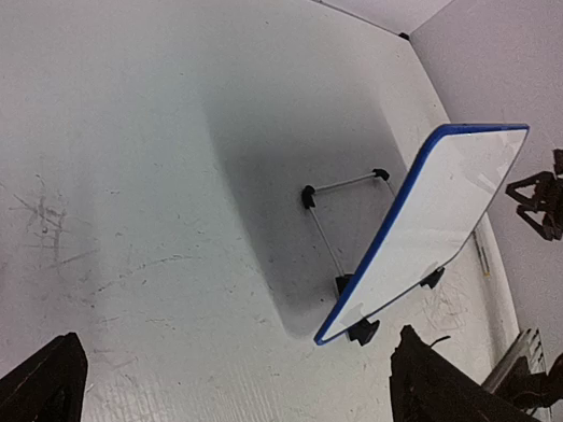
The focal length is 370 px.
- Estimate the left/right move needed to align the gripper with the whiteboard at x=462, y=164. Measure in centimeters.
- Right: 16.3 cm
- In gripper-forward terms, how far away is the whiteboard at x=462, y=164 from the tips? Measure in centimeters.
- About 15.4 cm
